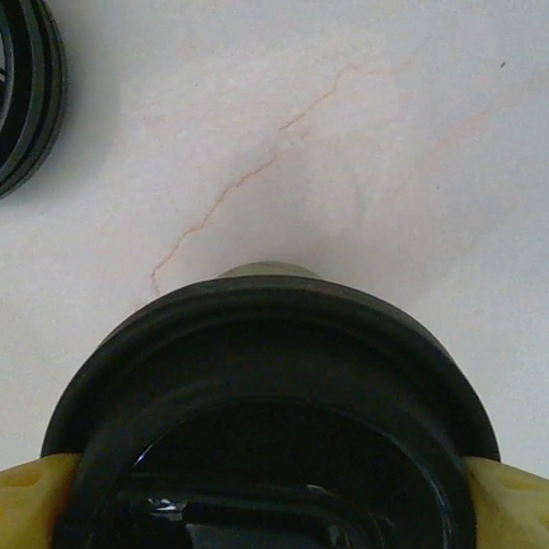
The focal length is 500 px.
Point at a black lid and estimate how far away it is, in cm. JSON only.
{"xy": [272, 431], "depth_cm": 7.7}
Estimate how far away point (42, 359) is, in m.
0.20
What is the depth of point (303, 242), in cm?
19.2
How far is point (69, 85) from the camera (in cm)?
17.9
